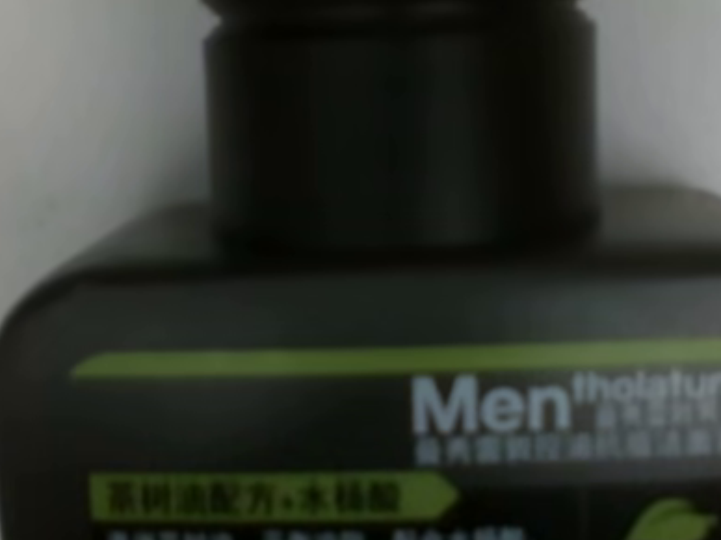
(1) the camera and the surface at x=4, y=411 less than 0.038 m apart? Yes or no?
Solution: no
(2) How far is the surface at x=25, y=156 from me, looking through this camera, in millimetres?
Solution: 99
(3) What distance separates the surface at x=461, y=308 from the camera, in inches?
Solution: 2.8
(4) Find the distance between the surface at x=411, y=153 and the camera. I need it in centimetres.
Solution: 7.5
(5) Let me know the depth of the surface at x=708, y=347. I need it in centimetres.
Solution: 7.1
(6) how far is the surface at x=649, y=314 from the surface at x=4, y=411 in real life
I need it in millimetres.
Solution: 43
